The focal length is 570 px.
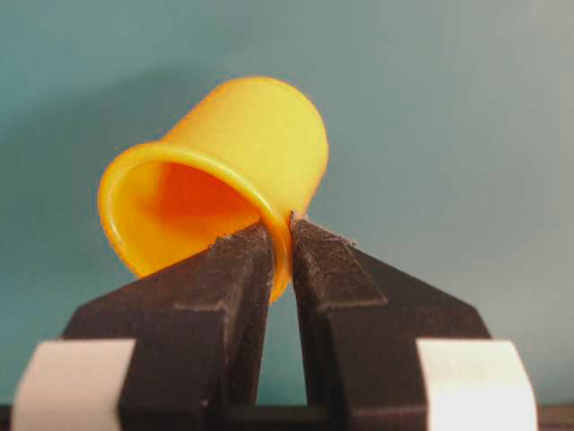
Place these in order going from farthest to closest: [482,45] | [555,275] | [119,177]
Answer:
[555,275] > [482,45] > [119,177]

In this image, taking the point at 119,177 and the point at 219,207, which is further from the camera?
the point at 219,207

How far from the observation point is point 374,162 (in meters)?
0.251

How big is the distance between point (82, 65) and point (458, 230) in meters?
0.181

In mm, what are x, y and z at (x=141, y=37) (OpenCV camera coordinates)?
(-56, -72, 234)

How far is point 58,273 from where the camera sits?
0.282 metres

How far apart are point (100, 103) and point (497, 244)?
188mm

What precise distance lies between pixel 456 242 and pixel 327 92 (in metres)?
0.092

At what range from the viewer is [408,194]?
0.257 meters

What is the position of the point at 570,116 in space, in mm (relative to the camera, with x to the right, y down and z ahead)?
(119, -39, 231)

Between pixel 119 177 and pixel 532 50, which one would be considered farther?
pixel 532 50

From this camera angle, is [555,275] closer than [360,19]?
No

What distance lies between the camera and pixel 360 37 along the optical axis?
23.1 centimetres

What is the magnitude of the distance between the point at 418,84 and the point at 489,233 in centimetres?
7.7

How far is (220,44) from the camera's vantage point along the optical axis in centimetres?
23.5

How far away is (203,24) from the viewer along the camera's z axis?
231 mm

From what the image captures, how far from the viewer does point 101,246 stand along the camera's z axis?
0.902 ft

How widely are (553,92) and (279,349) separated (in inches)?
7.02

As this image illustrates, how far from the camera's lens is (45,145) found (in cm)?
25.5

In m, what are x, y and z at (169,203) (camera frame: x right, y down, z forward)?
(-0.034, -0.003, 0.181)

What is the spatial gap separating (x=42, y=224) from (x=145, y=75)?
3.53 inches

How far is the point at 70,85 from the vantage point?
0.242 m

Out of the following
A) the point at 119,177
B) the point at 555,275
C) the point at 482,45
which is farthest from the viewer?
the point at 555,275
